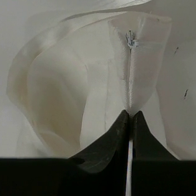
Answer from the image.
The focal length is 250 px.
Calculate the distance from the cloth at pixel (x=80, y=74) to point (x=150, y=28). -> 106 mm
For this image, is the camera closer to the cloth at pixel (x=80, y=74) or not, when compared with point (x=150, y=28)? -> no
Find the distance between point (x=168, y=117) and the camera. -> 201 mm
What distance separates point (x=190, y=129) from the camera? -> 194 mm
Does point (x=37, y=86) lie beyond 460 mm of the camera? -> no
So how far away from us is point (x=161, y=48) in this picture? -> 157 mm
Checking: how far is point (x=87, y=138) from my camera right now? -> 278 mm
